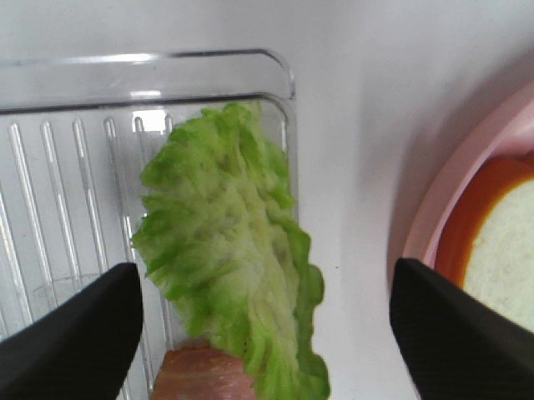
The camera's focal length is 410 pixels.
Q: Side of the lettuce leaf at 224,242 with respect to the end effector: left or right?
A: Left.
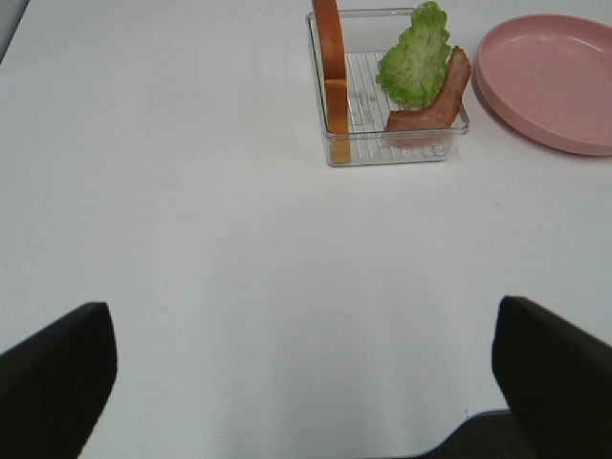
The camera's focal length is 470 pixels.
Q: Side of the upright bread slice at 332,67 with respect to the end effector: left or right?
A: Right.
